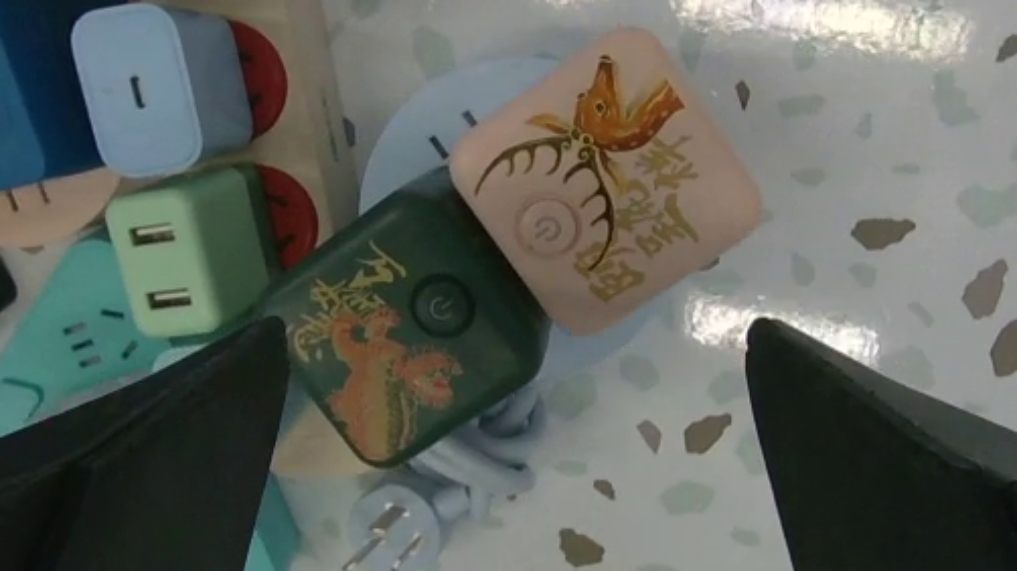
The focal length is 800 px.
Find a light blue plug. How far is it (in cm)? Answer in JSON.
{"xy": [163, 88], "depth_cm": 20.0}
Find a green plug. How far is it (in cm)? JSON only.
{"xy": [193, 254], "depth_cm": 20.9}
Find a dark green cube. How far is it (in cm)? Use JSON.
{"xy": [396, 333], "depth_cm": 19.1}
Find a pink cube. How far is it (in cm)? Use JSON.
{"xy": [608, 179], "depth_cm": 17.9}
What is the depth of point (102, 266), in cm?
26.5
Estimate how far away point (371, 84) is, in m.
0.269
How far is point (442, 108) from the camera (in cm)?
24.5
